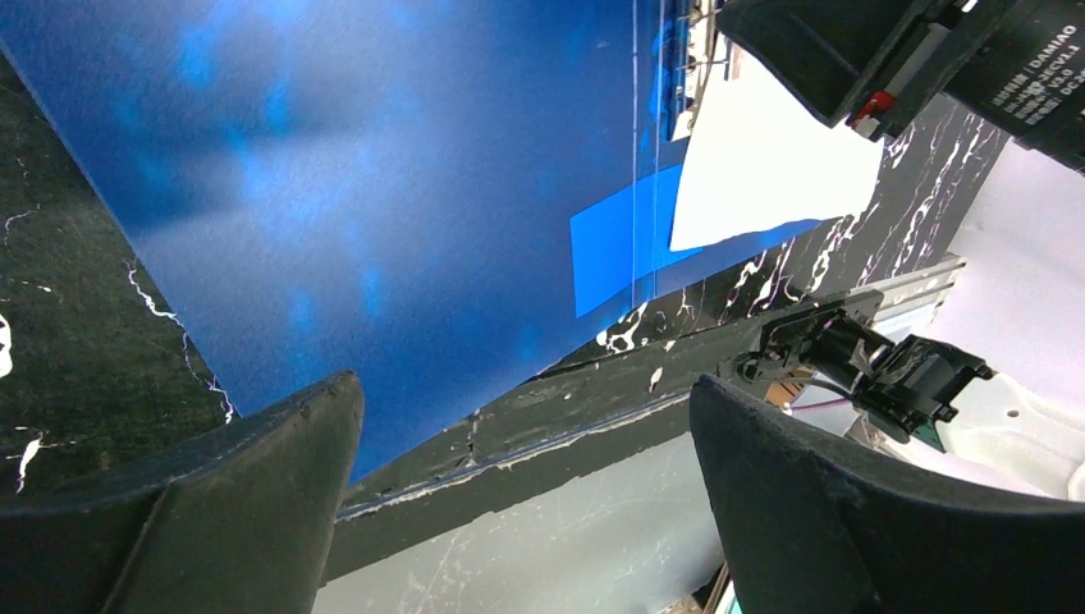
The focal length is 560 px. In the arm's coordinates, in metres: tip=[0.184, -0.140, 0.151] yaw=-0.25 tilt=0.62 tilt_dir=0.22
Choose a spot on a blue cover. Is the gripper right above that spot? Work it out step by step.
Blue cover: at (381, 169)
Going straight down, the gripper lands at: (360, 204)
Gap right in the image ≈ 0.012 m
Gap up in the image ≈ 0.013 m
Image right, in the arm's axes = (cos(yaw), sin(yaw)) = (cos(-0.25), sin(-0.25)) = (0.969, -0.247)
Image up, in the arm's axes = (-sin(yaw), cos(yaw)) = (0.247, 0.969)
Move = gap right · image right + gap up · image up = 0.012 · (0.969, -0.247) + 0.013 · (0.247, 0.969) = (0.015, 0.010) m
Target = tip + move = (0.184, -0.140) + (0.015, 0.010) = (0.199, -0.130) m
Distance to move = √(0.015² + 0.010²) = 0.018 m
Lined up (within 0.02 m)? 0.018 < 0.02, so yes
